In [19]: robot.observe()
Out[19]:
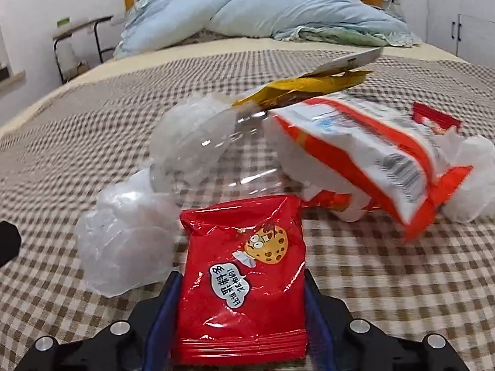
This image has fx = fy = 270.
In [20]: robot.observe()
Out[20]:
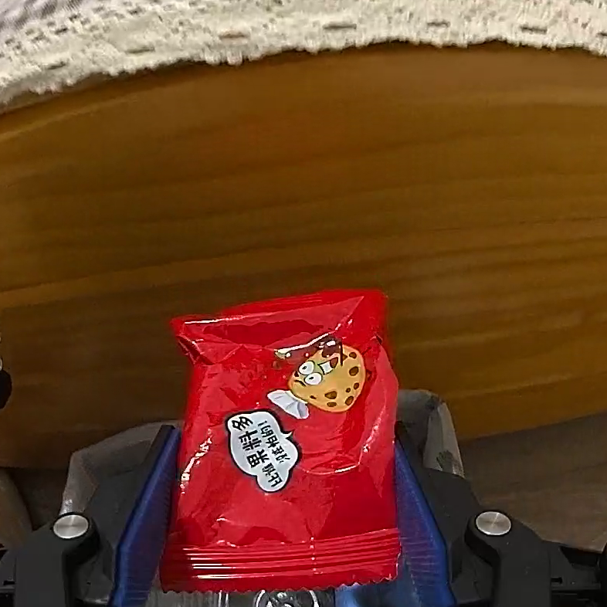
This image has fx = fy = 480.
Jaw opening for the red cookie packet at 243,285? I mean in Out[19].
0.052 m.
